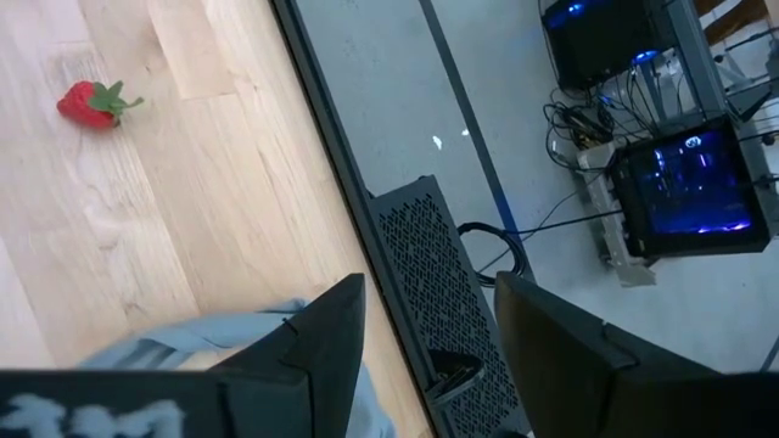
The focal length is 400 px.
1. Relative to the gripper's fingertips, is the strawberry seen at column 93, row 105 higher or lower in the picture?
higher
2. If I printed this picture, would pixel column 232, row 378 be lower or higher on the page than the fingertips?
lower
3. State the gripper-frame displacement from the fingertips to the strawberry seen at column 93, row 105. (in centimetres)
left by 23, then up by 4, then forward by 20
